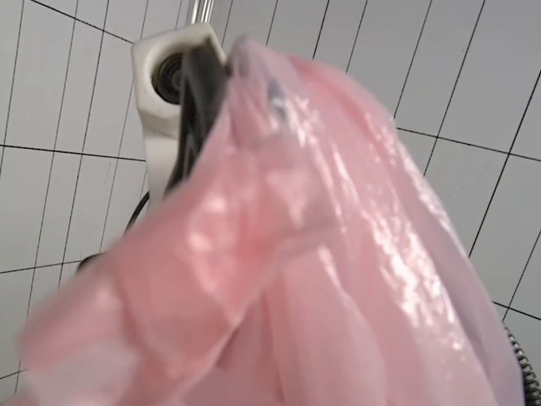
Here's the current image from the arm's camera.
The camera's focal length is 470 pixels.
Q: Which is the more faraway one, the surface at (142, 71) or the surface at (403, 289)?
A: The surface at (142, 71).
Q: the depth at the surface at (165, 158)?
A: 0.169 m.
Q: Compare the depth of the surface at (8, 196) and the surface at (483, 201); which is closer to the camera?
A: The surface at (8, 196).
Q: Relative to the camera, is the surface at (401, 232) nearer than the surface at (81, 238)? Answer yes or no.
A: Yes.
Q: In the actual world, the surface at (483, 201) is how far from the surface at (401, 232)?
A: 0.599 m.
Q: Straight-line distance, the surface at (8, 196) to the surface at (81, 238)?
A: 0.159 m.
